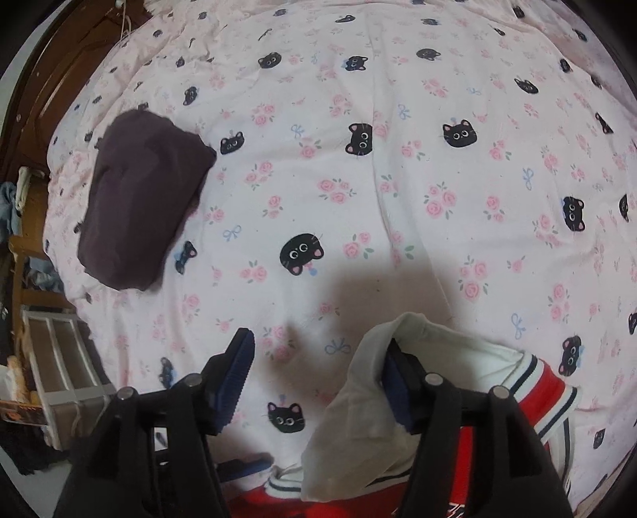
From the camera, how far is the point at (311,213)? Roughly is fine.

0.18 m.

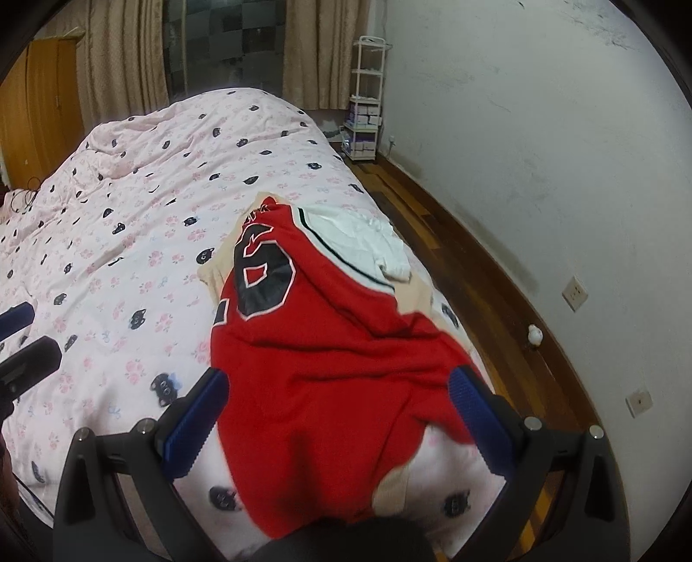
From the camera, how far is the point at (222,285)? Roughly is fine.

0.28 m.

